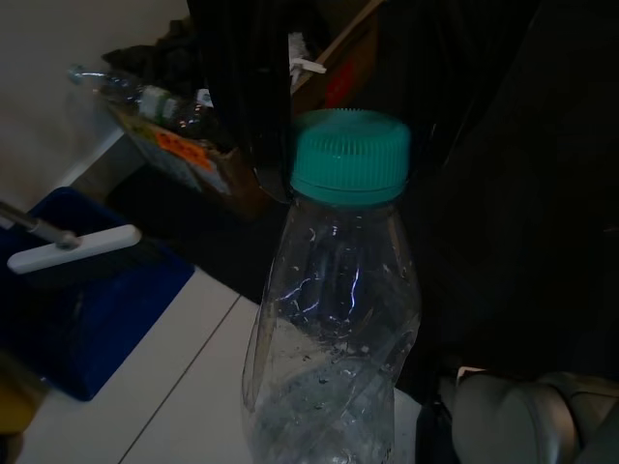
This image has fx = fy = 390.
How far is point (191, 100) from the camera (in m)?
0.65
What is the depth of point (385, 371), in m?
0.12
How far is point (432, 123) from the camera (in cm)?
7.6
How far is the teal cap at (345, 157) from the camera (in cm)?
8.4
